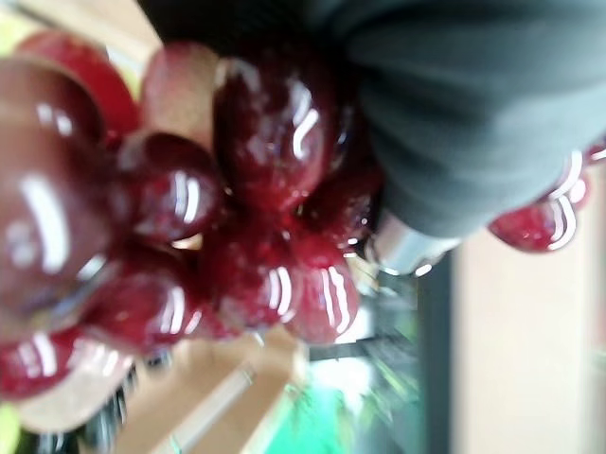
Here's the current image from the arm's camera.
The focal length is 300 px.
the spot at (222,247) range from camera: 3 in
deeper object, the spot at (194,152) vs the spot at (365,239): The spot at (365,239)
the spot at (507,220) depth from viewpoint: 4 in
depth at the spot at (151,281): 3 in
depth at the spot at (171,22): 3 in
